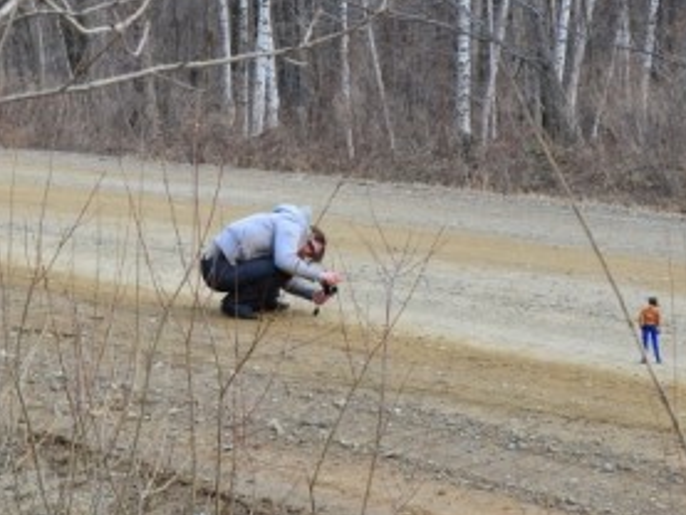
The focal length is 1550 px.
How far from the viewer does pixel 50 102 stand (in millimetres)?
21948

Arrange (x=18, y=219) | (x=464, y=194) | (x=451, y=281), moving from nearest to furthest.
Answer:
(x=451, y=281) → (x=18, y=219) → (x=464, y=194)

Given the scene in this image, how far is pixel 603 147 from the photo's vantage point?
18056 mm

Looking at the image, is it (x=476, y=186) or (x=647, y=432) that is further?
(x=476, y=186)

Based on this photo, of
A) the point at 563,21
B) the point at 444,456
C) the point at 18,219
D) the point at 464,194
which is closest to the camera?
the point at 444,456

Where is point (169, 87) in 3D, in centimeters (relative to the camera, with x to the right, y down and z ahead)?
(-253, -248, 2245)

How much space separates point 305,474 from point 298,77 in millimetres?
20142

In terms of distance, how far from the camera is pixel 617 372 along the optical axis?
881cm

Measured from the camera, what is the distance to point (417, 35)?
2641cm

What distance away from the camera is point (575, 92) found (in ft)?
70.2

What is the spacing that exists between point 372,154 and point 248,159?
4.96 feet

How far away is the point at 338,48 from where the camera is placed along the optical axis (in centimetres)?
2527

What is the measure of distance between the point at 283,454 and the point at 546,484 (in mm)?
1208

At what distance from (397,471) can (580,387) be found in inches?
66.3

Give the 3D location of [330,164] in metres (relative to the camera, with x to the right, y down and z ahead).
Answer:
(-0.15, -1.09, 18.24)

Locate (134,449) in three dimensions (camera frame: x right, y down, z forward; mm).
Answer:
(-575, 529, 4288)

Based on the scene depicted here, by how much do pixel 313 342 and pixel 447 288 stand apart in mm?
2115

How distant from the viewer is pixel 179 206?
45.2 feet

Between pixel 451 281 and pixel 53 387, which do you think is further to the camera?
pixel 451 281

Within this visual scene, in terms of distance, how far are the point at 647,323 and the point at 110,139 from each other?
1442cm

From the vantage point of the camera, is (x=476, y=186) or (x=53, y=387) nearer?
(x=53, y=387)

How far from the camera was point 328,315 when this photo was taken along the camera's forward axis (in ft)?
32.1

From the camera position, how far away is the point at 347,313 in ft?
33.0
